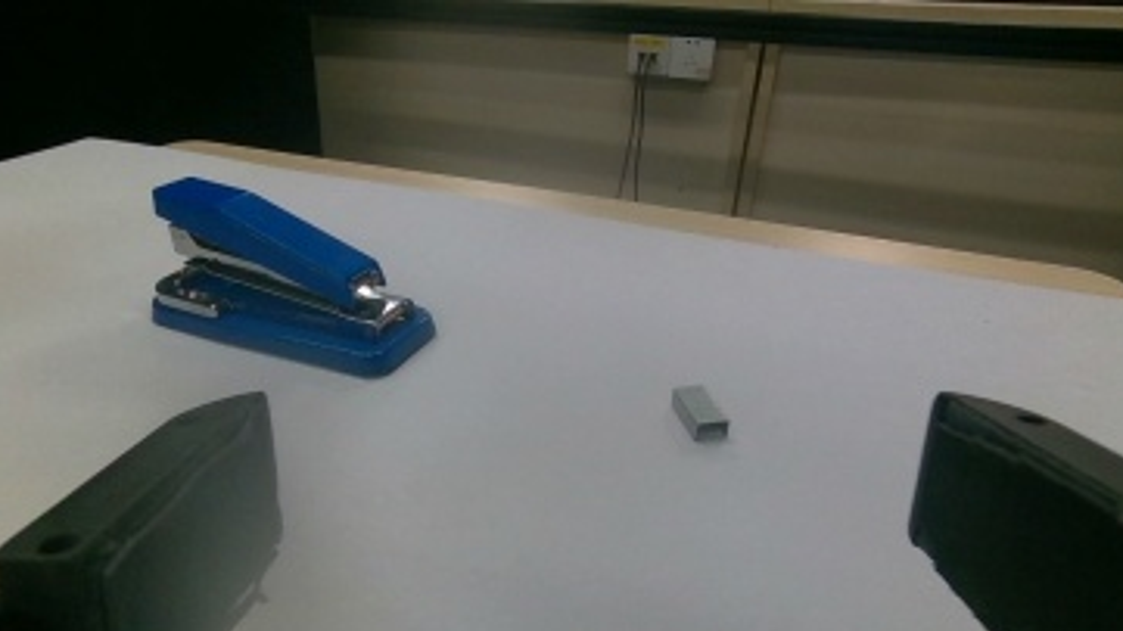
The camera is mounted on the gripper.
the blue stapler at <272, 290> width estimate - 59 millimeters.
the blue stapler at <272, 290> camera depth - 298 millimeters.
the blue stapler at <272, 290> measured length - 122 millimeters.
